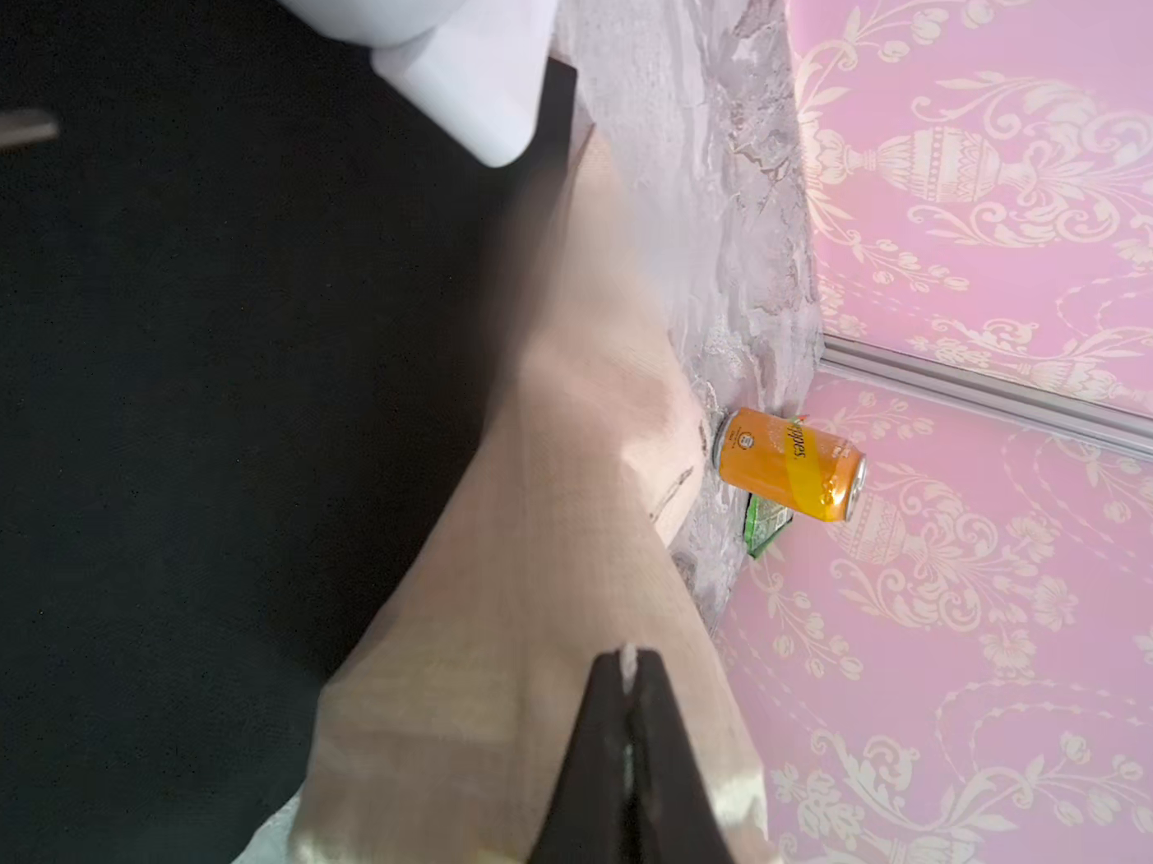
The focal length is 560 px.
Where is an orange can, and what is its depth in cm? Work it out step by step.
Location: (792, 463)
Endpoints: (775, 500), (803, 424)
Size in the image = √((803 − 775)² + (500 − 424)²) = 81 px
Real size ≈ 6.4 cm
Depth = focal length × real size / size in the image = 560 × 6.4 / 81 = 44.2 cm
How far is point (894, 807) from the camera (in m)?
0.57
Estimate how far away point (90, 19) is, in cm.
9.9
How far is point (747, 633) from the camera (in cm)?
68.8
